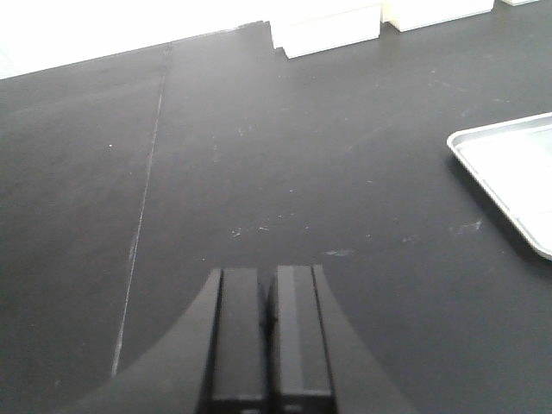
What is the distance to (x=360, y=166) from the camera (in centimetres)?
36.9

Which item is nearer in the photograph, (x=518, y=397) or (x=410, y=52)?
(x=518, y=397)

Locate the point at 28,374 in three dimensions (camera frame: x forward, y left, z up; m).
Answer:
(0.266, 0.148, -0.116)

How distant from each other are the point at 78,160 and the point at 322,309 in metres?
0.446

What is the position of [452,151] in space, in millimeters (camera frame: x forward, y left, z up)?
(346, -150, 30)

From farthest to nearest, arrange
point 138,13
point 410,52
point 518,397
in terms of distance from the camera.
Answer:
point 138,13 > point 410,52 > point 518,397

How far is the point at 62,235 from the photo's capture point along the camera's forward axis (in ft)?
1.220

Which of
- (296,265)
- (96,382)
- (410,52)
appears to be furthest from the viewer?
(410,52)

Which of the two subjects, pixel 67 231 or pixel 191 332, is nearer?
pixel 191 332

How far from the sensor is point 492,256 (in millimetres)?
271

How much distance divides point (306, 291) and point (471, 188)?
0.266 metres

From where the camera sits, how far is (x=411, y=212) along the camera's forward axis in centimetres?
31.4

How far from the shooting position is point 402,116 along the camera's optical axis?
419 mm

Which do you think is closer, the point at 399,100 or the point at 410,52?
the point at 399,100

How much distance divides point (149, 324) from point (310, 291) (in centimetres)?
21.0

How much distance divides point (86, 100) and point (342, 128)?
1.271ft

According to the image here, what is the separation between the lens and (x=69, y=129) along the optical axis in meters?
0.543

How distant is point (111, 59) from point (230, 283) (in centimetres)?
71.8

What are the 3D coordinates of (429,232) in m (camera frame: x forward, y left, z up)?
(0.296, -0.113, -0.030)

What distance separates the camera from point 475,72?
1.511ft

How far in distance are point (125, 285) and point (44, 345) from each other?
0.202ft

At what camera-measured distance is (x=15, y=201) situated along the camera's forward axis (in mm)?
432

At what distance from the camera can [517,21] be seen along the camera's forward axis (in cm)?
54.7
